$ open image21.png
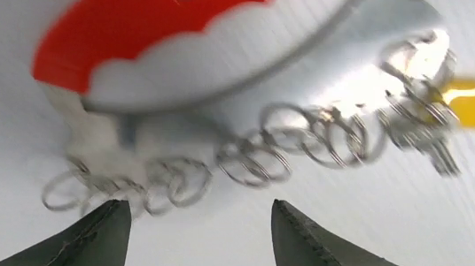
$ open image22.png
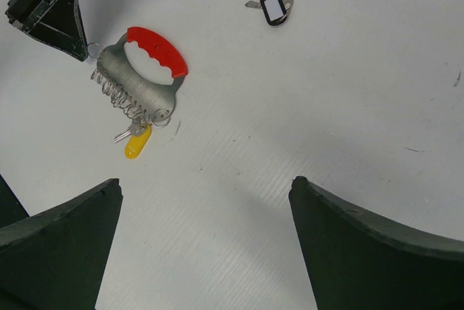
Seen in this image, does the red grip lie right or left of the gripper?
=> Left.
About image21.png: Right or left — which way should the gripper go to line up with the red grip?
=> Left.
